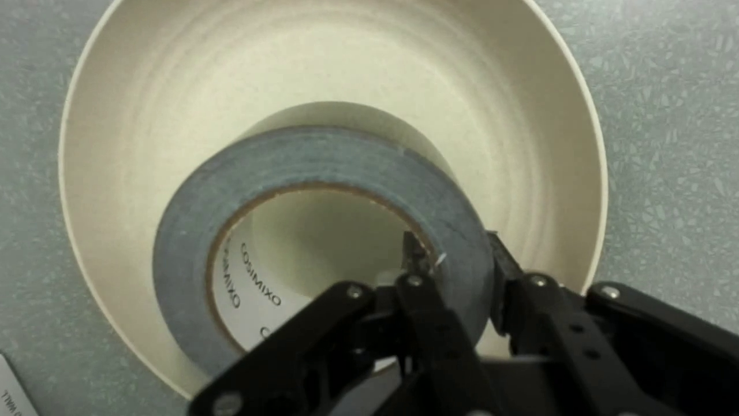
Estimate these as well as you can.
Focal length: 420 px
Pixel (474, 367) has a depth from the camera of three inches.
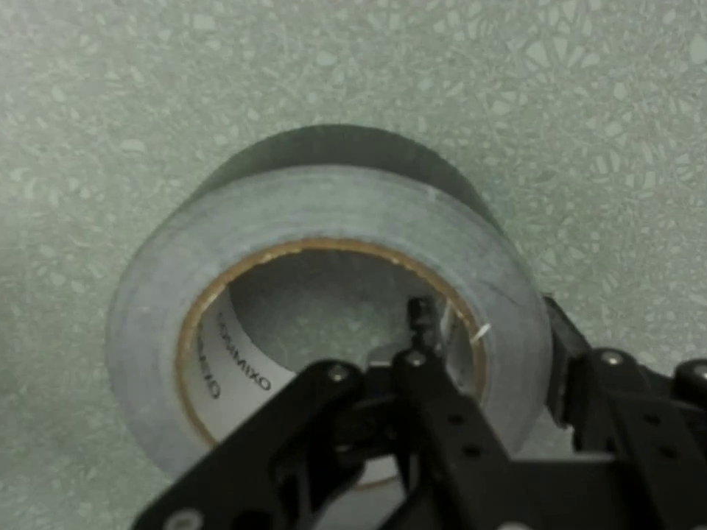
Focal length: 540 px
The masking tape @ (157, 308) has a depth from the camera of five inches.
